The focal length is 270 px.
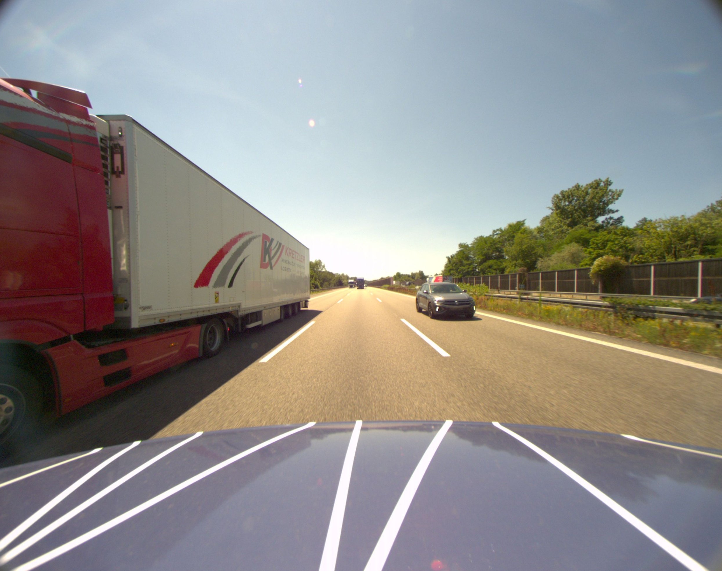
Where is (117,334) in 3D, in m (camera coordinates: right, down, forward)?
(-3.28, 0.67, 3.56)

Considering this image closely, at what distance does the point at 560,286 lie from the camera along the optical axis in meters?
38.3

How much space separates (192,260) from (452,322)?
9.13 m

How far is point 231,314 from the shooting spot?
676 cm

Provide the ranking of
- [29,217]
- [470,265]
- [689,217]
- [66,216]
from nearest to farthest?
[29,217], [66,216], [689,217], [470,265]

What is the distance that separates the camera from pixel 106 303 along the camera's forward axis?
11.2ft

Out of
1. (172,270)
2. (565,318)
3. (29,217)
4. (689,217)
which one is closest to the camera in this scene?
(29,217)

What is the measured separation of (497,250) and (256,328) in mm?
65676

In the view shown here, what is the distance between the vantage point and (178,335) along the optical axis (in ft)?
16.6

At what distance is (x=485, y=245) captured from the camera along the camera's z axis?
6757 centimetres

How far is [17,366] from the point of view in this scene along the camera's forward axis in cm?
313

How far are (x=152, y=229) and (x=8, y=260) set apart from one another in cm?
181

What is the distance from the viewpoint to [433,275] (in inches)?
2927

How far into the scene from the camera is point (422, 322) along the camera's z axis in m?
10.9

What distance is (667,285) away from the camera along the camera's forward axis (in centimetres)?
2517

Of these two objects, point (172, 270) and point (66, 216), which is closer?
point (66, 216)

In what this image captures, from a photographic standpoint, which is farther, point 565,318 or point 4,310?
point 565,318

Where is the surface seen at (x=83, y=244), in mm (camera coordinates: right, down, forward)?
(-3342, -493, 3176)

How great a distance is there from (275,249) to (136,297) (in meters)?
6.57

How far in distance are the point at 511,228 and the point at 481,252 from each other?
867cm

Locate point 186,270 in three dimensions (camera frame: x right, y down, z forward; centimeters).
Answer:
(-327, -29, 497)

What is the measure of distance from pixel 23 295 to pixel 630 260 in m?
48.3

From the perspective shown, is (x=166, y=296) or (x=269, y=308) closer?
(x=166, y=296)
